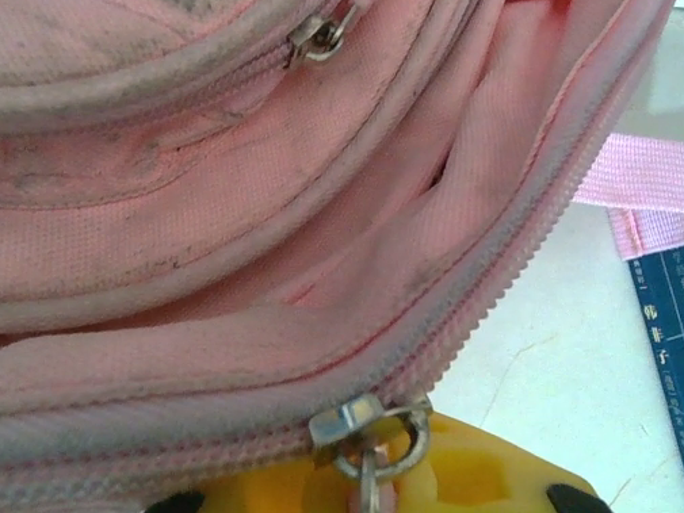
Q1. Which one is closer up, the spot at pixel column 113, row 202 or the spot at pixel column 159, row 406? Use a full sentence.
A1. Weighing the spot at pixel column 113, row 202 against the spot at pixel column 159, row 406 for camera distance, the nearer is the spot at pixel column 159, row 406.

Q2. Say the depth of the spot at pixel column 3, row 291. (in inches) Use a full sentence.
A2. From where the picture was taken, the spot at pixel column 3, row 291 is about 3.3 in away.

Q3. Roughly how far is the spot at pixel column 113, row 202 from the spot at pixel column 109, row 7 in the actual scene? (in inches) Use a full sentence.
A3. The distance of the spot at pixel column 113, row 202 from the spot at pixel column 109, row 7 is about 1.2 in.

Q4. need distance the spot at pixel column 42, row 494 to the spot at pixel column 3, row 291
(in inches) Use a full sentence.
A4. The spot at pixel column 42, row 494 and the spot at pixel column 3, row 291 are 1.4 in apart.

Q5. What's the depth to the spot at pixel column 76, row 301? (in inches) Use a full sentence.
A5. The depth of the spot at pixel column 76, row 301 is 3.4 in.

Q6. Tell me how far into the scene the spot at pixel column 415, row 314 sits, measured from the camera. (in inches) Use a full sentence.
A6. The depth at the spot at pixel column 415, row 314 is 2.9 in.

